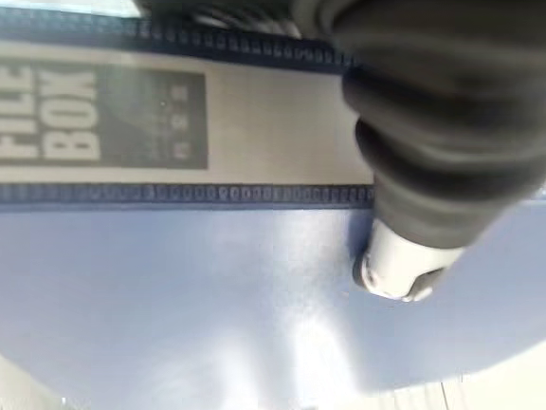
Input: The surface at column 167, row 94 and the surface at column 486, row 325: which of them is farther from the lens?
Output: the surface at column 486, row 325
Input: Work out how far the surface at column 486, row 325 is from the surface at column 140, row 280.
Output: 18.4cm
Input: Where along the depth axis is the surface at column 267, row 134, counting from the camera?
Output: 8.0cm
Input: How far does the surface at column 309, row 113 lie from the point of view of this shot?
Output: 8.2cm
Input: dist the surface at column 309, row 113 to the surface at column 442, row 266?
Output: 5.8cm
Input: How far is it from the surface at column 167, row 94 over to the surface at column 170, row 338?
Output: 9.4cm
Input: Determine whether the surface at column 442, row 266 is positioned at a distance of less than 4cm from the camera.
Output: no
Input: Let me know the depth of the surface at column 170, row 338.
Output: 11.9cm
